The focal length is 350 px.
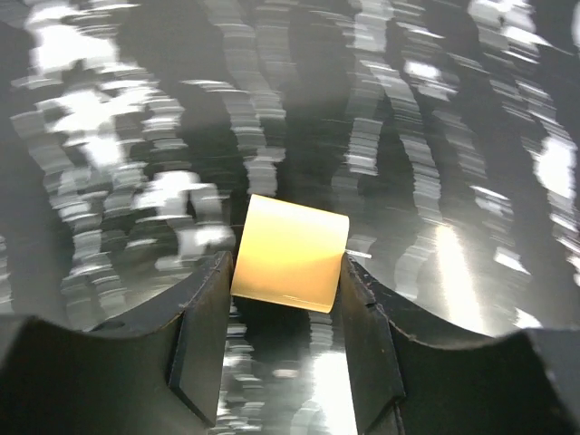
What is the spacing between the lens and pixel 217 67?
0.560 feet

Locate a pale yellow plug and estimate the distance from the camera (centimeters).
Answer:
(290, 250), 14.2 centimeters

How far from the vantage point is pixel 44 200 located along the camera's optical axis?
0.536 ft

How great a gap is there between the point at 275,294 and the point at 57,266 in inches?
4.16

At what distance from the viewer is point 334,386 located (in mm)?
168

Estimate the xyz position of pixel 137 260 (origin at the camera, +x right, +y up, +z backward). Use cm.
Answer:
(-7.2, -1.9, -16.5)

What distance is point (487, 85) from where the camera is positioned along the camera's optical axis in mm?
178

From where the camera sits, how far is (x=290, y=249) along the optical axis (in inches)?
5.58

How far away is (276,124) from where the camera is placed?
171 millimetres

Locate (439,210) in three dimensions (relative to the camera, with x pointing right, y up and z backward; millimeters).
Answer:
(73, 5, -174)

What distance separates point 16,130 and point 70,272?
2.80 inches

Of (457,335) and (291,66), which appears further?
(291,66)

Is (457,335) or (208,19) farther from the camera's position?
(208,19)

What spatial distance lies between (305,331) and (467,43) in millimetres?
166

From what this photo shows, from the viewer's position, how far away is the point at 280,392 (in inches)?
6.55

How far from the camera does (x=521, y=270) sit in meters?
0.176

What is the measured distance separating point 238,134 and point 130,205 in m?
0.061
